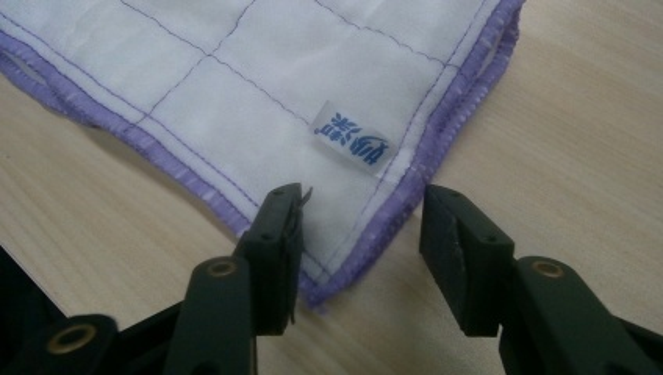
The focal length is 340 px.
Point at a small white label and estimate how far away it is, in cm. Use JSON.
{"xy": [341, 130], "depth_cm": 12.2}
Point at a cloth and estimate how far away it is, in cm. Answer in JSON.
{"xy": [205, 77], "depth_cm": 13.3}
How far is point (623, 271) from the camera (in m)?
0.107
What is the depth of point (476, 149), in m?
0.123
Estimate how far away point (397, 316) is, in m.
0.105
